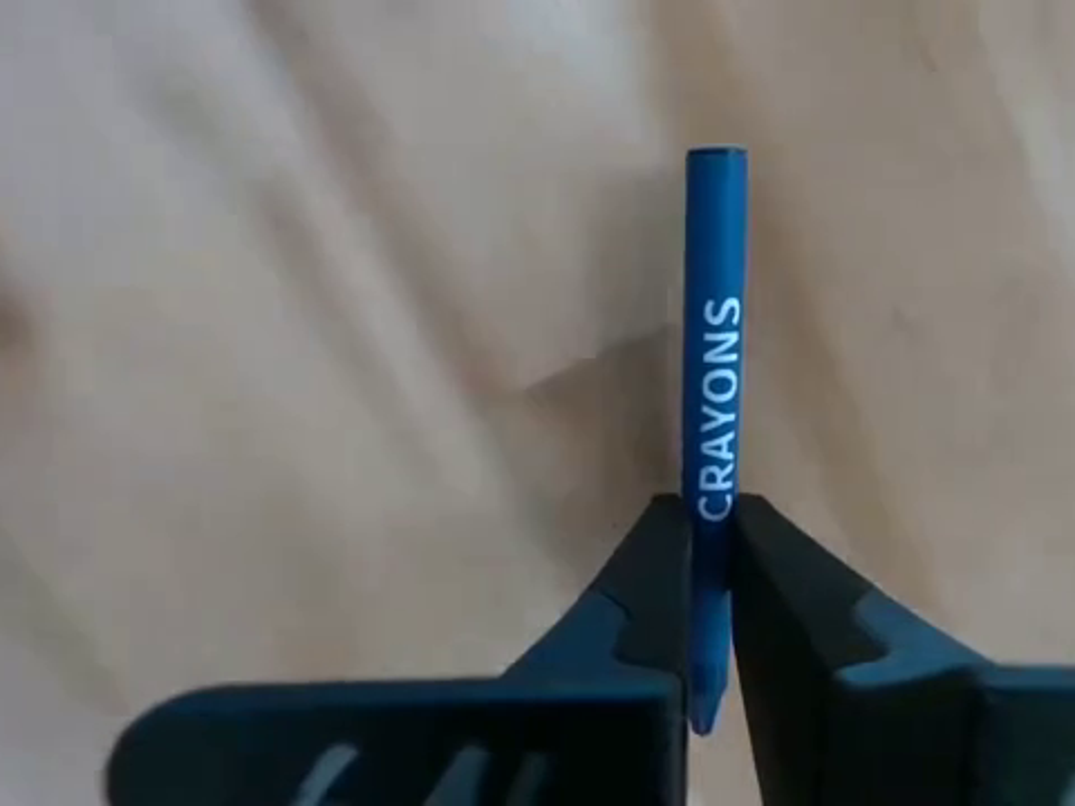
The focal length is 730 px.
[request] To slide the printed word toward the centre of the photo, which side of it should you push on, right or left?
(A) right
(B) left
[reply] (A) right
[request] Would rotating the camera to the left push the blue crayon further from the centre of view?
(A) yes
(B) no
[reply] (A) yes
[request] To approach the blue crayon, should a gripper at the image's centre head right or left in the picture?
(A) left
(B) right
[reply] (B) right
